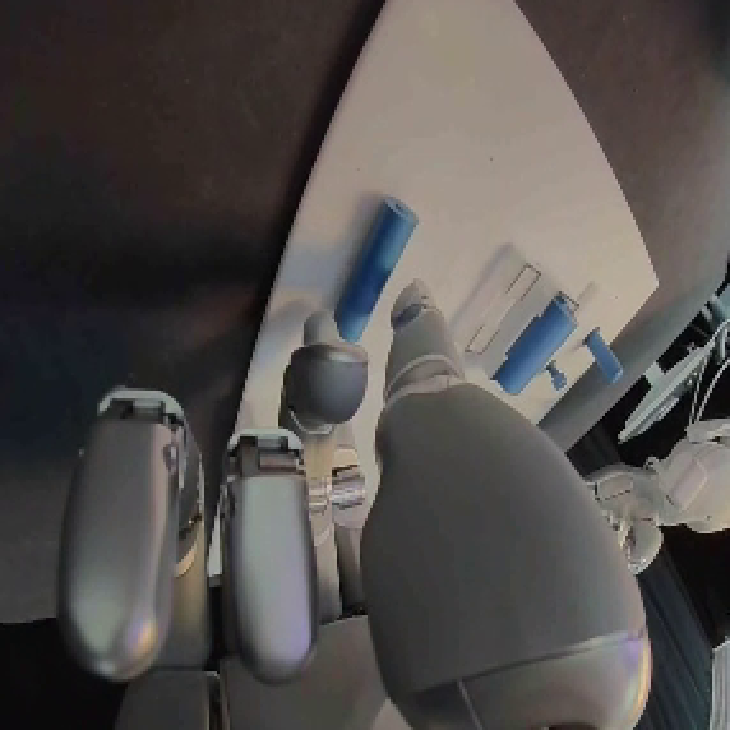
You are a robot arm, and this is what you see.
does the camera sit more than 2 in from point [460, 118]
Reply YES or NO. YES
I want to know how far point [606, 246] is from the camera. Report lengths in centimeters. Relative to the camera, point [606, 246] sits at a depth of 20.5 cm.
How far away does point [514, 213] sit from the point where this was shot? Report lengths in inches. The estimated depth of point [514, 213] from the camera is 6.1 in.
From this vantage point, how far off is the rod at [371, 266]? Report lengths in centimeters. The estimated depth of the rod at [371, 266] from the camera is 12.7 cm.
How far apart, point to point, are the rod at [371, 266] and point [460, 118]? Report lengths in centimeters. Taking depth into account, the rod at [371, 266] and point [460, 118] are 5.7 cm apart.
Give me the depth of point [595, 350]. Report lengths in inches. Point [595, 350] is at a depth of 10.5 in.
